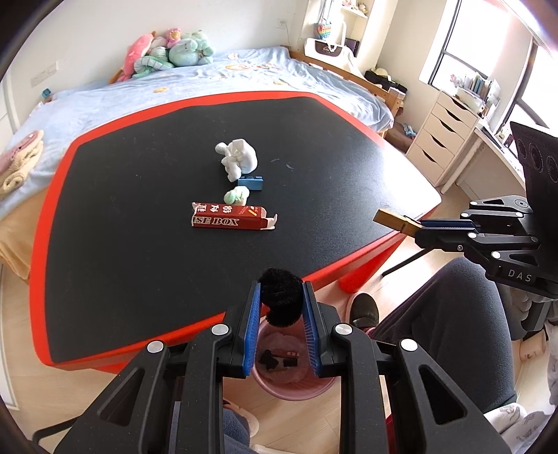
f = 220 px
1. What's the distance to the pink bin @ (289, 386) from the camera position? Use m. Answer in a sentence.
In this image, the depth of the pink bin @ (289, 386) is roughly 0.458 m.
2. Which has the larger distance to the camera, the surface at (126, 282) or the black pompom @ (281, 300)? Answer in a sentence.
Of the surface at (126, 282) and the black pompom @ (281, 300), the one sitting further away is the surface at (126, 282).
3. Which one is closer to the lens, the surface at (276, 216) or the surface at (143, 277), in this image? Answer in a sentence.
Of the surface at (143, 277) and the surface at (276, 216), the one nearer the lens is the surface at (143, 277).
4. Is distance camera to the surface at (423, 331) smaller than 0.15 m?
No.
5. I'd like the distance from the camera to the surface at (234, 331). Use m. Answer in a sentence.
Looking through the camera, the surface at (234, 331) is about 0.079 m away.
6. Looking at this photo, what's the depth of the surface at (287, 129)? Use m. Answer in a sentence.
The surface at (287, 129) has a depth from the camera of 0.380 m.
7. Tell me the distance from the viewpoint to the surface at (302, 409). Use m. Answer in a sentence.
Seen from the camera, the surface at (302, 409) lies at a depth of 0.472 m.
